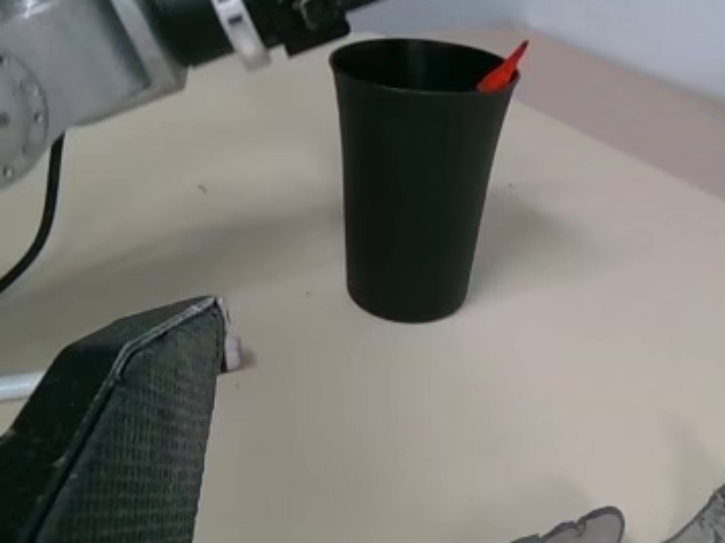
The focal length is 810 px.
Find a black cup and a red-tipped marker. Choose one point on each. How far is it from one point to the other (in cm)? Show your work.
Black cup: at (403, 223), depth ≈ 34.8 cm
Red-tipped marker: at (503, 76), depth ≈ 33.6 cm
Offset across the image ≈ 7.3 cm
Depth offset = 34.8 − 33.6 = 1.2 cm
Total distance = √(offset across the image² + depth offset²) = √(7.3² + 1.2²) = 7.4 cm
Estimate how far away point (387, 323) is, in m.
0.376
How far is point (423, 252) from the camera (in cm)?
35.8
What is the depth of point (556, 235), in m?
0.465
